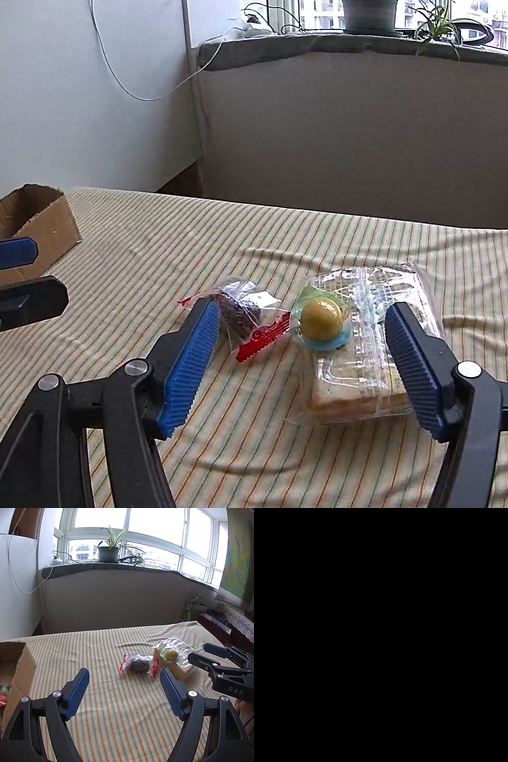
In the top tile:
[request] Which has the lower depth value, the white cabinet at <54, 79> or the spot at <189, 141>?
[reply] The white cabinet at <54, 79>.
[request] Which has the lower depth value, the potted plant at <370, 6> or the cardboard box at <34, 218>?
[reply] The cardboard box.
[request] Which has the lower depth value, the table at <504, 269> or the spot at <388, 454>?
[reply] The spot at <388, 454>.
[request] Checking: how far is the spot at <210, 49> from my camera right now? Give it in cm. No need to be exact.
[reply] 66 cm.
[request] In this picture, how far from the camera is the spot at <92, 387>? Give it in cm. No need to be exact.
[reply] 8 cm.
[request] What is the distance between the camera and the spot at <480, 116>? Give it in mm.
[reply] 487 mm.
